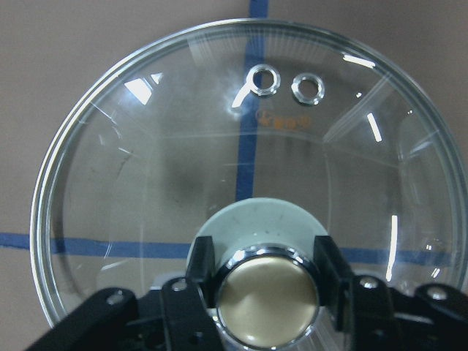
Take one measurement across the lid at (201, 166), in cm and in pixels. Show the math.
Physical size: about 21.8 cm
Edge pixels: (37, 180), (454, 145)
Size in pixels = sqrt((454 - 37)^2 + (180 - 145)^2) = 418 px
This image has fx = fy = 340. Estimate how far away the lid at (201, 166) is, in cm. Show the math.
Depth = focal length * physical size / size in pixels = 340 * 21.8 / 418 = 17.7 cm
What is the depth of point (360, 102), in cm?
18.2
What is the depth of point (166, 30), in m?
0.18
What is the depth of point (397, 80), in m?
0.18
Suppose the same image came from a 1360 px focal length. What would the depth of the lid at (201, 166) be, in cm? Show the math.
Depth = focal length * physical size / size in pixels = 1360 * 21.8 / 418 = 70.9 cm
